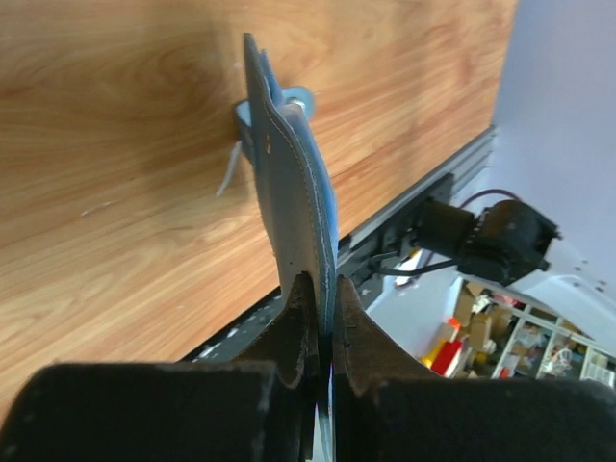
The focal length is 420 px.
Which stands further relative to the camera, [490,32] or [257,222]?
[490,32]

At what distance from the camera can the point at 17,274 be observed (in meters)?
0.172

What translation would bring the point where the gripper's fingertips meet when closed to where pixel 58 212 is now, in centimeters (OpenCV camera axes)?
(-11.0, -2.7, 2.7)

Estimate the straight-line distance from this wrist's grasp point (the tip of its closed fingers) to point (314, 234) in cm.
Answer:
4.1

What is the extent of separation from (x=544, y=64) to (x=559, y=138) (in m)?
0.120

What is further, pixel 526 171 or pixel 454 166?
pixel 526 171

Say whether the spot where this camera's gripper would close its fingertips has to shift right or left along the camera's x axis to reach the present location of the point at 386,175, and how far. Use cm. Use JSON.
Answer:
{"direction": "right", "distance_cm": 7.2}

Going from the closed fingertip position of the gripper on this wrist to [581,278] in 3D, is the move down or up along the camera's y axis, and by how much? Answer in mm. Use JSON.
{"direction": "down", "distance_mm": 31}

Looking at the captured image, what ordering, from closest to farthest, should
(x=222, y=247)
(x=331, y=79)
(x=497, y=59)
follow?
(x=222, y=247), (x=331, y=79), (x=497, y=59)

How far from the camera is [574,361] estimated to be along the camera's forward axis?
422.8 centimetres

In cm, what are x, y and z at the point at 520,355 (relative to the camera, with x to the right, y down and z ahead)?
(221.5, 130.1, 418.4)

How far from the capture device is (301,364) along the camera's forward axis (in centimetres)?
7.4

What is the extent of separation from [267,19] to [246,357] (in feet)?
0.668

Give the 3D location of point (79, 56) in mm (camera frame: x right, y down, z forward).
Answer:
(-87, -66, 163)

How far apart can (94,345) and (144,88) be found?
12.7 centimetres

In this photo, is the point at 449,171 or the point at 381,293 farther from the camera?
the point at 449,171

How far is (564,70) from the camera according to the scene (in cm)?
60.4

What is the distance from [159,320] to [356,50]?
0.747 feet

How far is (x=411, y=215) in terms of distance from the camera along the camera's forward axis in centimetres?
48.3

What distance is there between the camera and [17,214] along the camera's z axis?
16.4 centimetres

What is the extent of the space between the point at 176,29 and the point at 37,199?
9.4 cm

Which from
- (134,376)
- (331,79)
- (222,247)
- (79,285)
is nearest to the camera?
(134,376)

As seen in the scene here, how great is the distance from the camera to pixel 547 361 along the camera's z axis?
4.184 metres

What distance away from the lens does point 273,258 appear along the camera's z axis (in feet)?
1.010

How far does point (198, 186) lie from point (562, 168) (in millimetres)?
656

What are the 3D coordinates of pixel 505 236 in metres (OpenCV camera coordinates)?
(0.209, 0.006, 0.426)

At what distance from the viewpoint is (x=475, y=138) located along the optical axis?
0.647m
